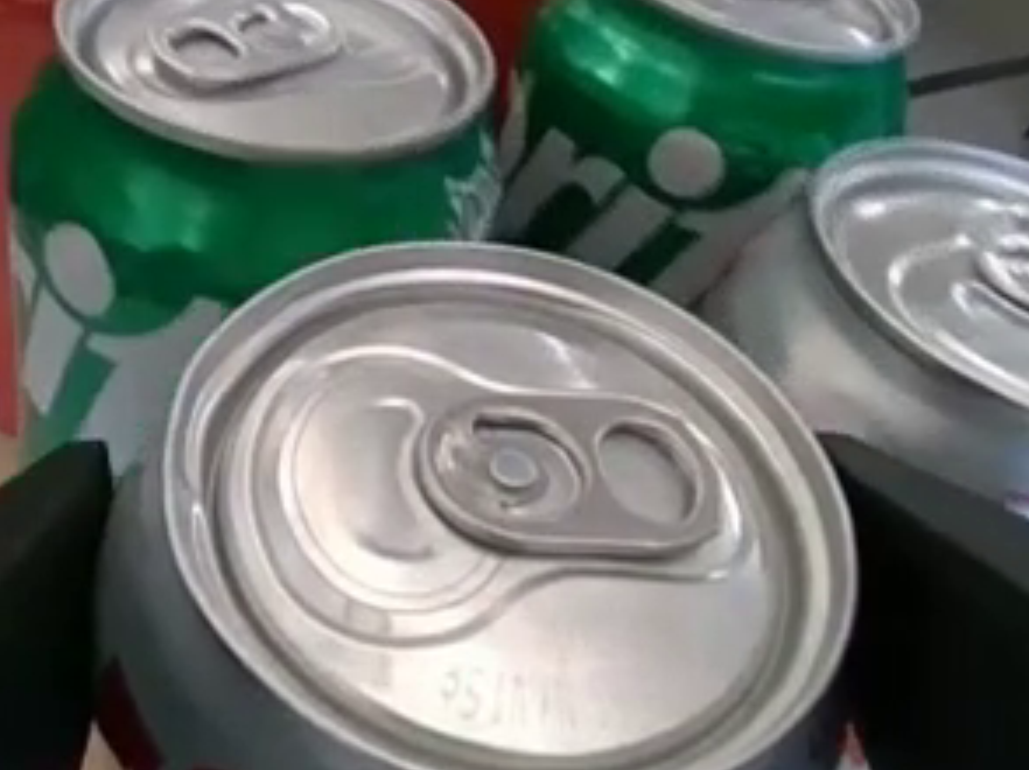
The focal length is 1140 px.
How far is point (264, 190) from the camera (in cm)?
12.3
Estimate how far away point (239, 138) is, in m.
0.121
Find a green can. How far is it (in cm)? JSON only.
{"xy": [257, 148], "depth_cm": 12.0}
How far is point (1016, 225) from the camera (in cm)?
13.5
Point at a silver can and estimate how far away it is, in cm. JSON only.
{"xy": [474, 610], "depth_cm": 8.1}
